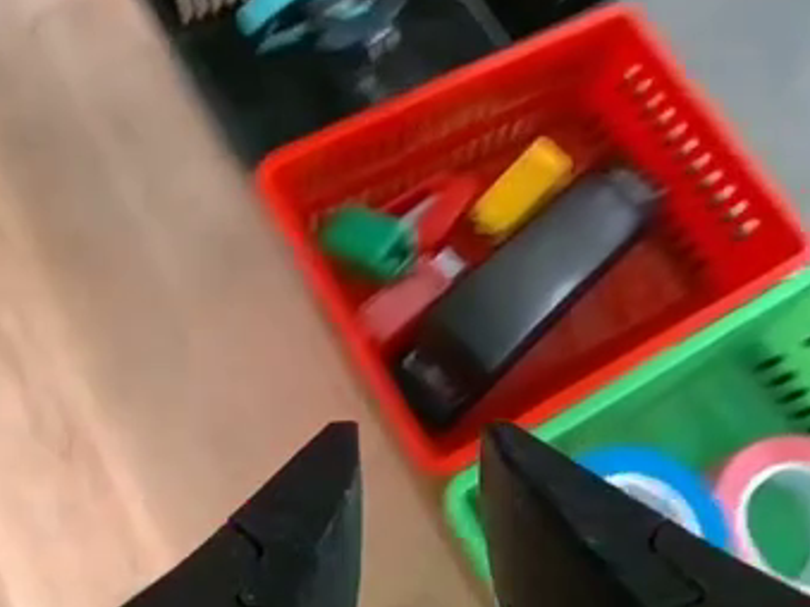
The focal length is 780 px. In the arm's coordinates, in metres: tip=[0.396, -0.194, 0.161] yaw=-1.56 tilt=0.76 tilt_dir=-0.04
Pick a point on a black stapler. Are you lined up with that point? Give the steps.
Black stapler: at (531, 292)
Spot straight below the gripper: (366, 564)
Gap right in the image ≈ 0.048 m
Gap up in the image ≈ 0.074 m
Image right, in the arm's axes = (cos(yaw), sin(yaw)) = (cos(-1.56), sin(-1.56)) = (0.011, -1.000)
Image up, in the arm's axes = (-sin(yaw), cos(yaw)) = (1.000, 0.011)
Move = gap right · image right + gap up · image up = 0.048 · (0.011, -1.000) + 0.074 · (1.000, 0.011) = (0.075, -0.047) m
Goal = tip + move = (0.396, -0.194) + (0.075, -0.047) = (0.471, -0.241) m
Length of the move = √(0.075² + (-0.047)²) = 0.089 m
Lined up (within 0.02 m)? 0.089 ≥ 0.02, so no
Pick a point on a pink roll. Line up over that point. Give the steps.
Pink roll: at (801, 514)
Spot straight below the gripper: (366, 564)
Gap right in the image ≈ 0.148 m
Gap up in the image ≈ 0.015 m
Image right, in the arm's axes = (cos(yaw), sin(yaw)) = (cos(-1.56), sin(-1.56)) = (0.011, -1.000)
Image up, in the arm's axes = (-sin(yaw), cos(yaw)) = (1.000, 0.011)
Move = gap right · image right + gap up · image up = 0.148 · (0.011, -1.000) + 0.015 · (1.000, 0.011) = (0.017, -0.148) m
Goal = tip + move = (0.396, -0.194) + (0.017, -0.148) = (0.413, -0.342) m
Length of the move = √(0.017² + (-0.148)²) = 0.149 m
Lined up already (within 0.02 m)? 0.149 ≥ 0.02, so no
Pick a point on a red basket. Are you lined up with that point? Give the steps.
Red basket: at (701, 137)
Spot straight below the gripper: (366, 564)
Gap right in the image ≈ 0.114 m
Gap up in the image ≈ 0.137 m
Image right, in the arm's axes = (cos(yaw), sin(yaw)) = (cos(-1.56), sin(-1.56)) = (0.011, -1.000)
Image up, in the arm's axes = (-sin(yaw), cos(yaw)) = (1.000, 0.011)
Move = gap right · image right + gap up · image up = 0.114 · (0.011, -1.000) + 0.137 · (1.000, 0.011) = (0.138, -0.112) m
Goal = tip + move = (0.396, -0.194) + (0.138, -0.112) = (0.534, -0.306) m
Length of the move = √(0.138² + (-0.112)²) = 0.178 m
Lined up (within 0.02 m)? 0.178 ≥ 0.02, so no
